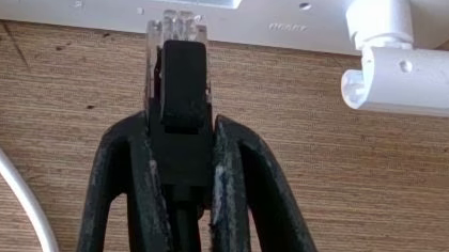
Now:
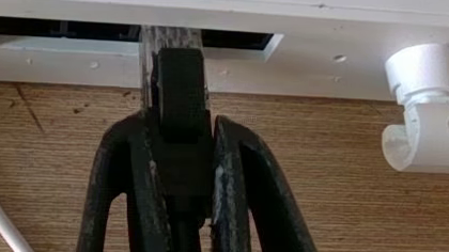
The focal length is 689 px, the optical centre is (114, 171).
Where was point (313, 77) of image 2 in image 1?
[280, 26]
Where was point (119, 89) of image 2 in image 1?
[100, 30]
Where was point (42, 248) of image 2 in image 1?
[23, 169]
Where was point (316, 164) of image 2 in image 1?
[281, 108]
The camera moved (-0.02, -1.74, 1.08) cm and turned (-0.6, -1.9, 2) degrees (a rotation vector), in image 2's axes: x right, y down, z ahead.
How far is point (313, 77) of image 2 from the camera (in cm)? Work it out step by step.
Same point in image 1: (280, 26)
Lens distortion: small
With the camera's turn undone = (280, 26) rotated by (0.6, 1.9, -2) degrees = (299, 11)
Shift in y = 11 − 77 = -66 px
Pixels from centre = 11 − 171 = -160 px
Depth = (focal length × move down − pixels from centre × move ahead) ÷ shift = (689 × (-1.74) − (-160) × 1.08) ÷ (-66) = (-1198.86 − (-172.8)) ÷ (-66) = -1026.06 ÷ (-66) = 15.5 cm
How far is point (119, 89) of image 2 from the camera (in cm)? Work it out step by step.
Same point in image 1: (100, 30)
Lens distortion: small
With the camera's turn undone = (100, 30) rotated by (0.6, 1.9, -2) degrees = (118, 23)
Shift in y = 23 − 89 = -66 px
Pixels from centre = 23 − 171 = -148 px
Depth = (focal length × move down − pixels from centre × move ahead) ÷ shift = (689 × (-1.74) − (-148) × 1.08) ÷ (-66) = (-1198.86 − (-159.84)) ÷ (-66) = -1039.02 ÷ (-66) = 15.7 cm
